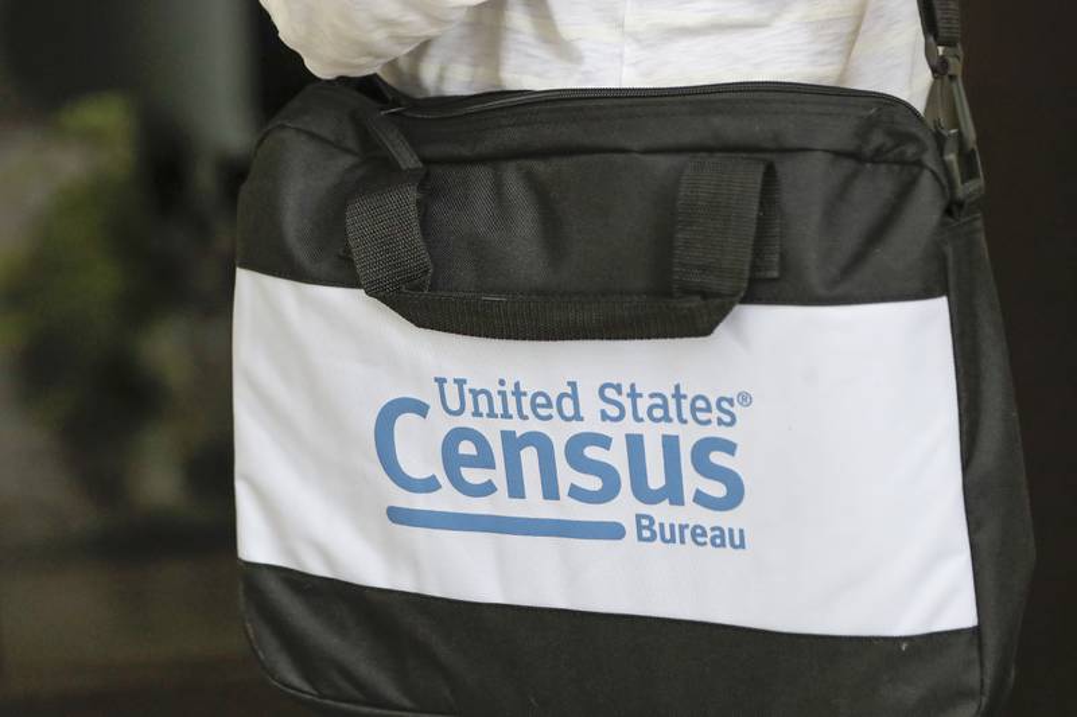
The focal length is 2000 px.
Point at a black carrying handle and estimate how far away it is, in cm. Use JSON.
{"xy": [699, 260], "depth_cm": 93.1}
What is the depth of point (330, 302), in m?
1.026
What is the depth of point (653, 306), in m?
0.934
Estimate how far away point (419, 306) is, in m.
0.981
